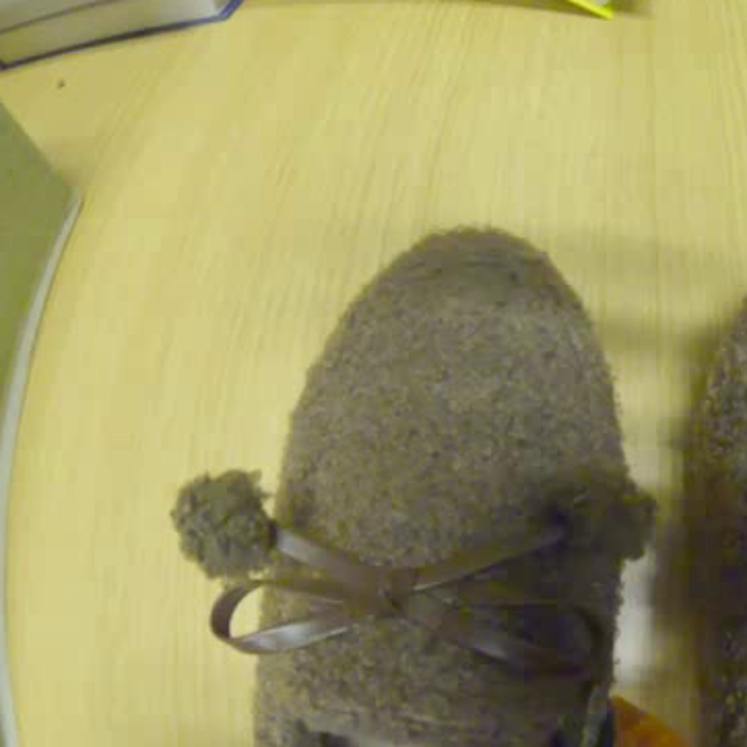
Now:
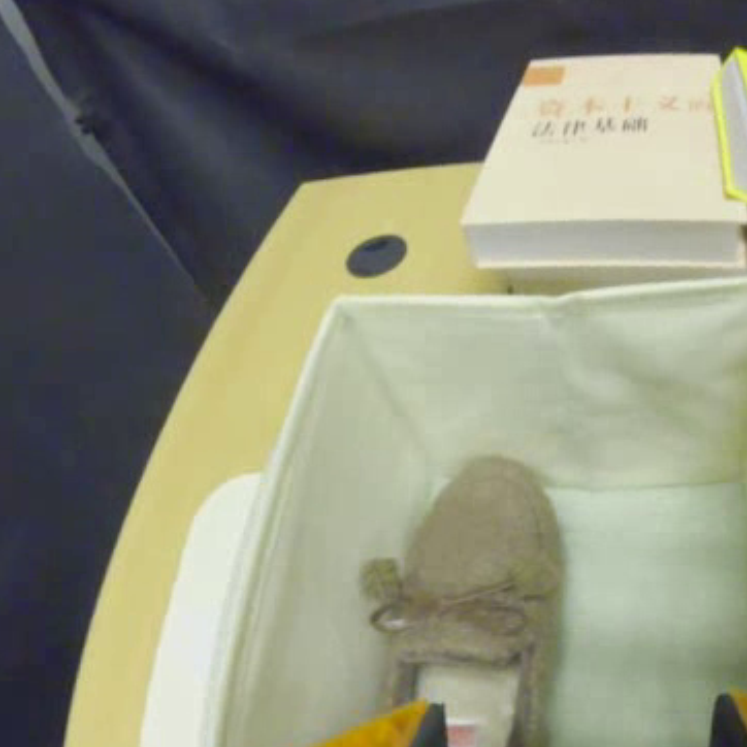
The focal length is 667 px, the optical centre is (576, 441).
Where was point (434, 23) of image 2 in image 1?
out of view
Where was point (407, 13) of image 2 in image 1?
out of view
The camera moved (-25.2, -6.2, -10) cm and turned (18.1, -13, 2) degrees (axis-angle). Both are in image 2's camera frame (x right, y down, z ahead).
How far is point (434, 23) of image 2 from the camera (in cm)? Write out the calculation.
Match in image 1: out of view, so can't triangulate
Depth ≈ 50.6 cm
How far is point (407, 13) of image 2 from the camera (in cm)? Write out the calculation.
Match in image 1: out of view, so can't triangulate
Depth ≈ 49.5 cm
